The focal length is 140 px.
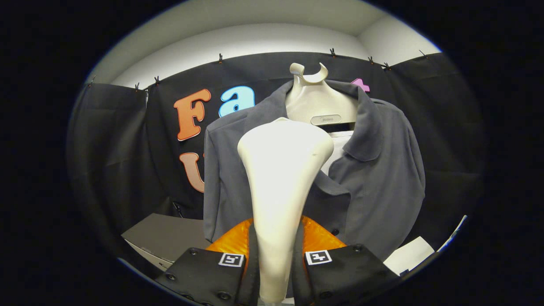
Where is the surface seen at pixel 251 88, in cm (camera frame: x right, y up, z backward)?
(-12.7, 46.7, -82.2)

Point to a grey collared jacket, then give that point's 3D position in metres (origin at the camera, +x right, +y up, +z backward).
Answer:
(377, 178), at (0.174, -0.047, -0.188)

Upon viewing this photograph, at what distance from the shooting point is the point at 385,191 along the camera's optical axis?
18.4cm

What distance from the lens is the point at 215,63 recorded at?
2.591 ft

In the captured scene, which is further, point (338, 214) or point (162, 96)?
point (162, 96)

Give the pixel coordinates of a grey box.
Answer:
[166, 236]

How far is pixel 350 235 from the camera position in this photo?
179mm

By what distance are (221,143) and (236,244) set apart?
16.0 cm

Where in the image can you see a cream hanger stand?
(318, 102)

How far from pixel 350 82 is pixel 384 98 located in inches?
13.57

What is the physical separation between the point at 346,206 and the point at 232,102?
0.857 meters

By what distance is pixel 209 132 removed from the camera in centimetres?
20.8

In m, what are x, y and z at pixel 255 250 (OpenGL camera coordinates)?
(-0.011, -0.074, -0.075)

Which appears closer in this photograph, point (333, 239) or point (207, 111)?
point (333, 239)

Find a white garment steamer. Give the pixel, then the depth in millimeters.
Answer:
(280, 178), 110 millimeters

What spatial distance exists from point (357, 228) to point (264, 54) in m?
1.157

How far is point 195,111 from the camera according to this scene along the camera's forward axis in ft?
2.666

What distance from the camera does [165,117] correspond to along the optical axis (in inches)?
31.58

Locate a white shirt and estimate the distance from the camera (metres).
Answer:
(341, 148), 0.192 metres

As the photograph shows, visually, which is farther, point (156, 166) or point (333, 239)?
point (156, 166)

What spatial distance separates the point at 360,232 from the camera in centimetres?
17.9

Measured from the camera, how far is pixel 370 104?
0.185 meters
